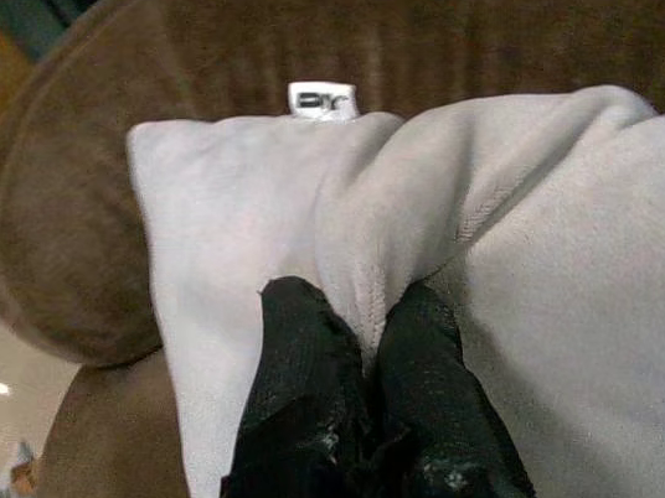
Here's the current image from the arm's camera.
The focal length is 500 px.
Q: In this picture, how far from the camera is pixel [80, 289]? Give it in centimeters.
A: 53.2 cm
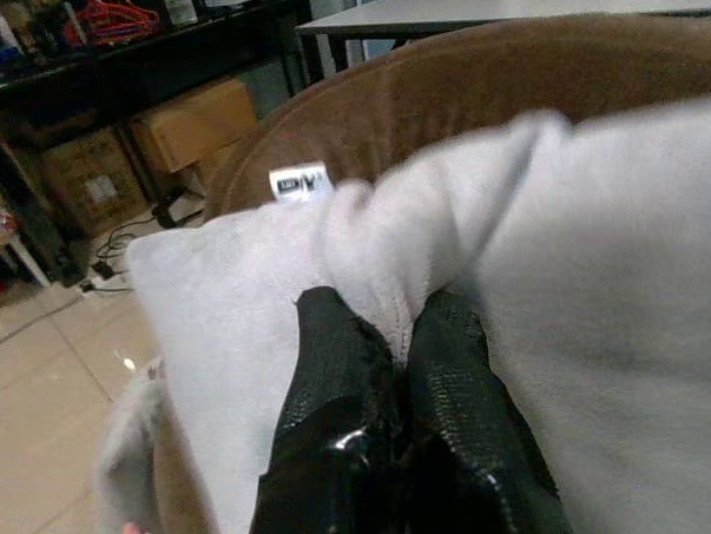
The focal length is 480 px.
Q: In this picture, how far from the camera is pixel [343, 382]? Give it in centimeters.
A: 6.5 cm
